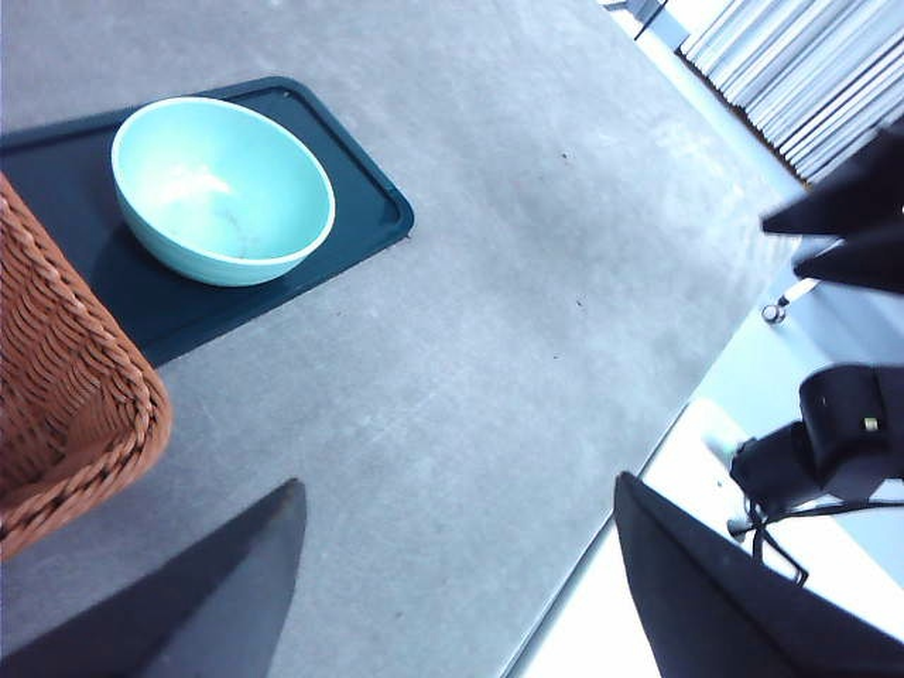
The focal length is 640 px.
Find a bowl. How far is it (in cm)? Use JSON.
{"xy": [223, 197], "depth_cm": 42.6}
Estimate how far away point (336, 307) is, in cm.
43.1
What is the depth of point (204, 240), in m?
0.404
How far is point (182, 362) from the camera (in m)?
0.359
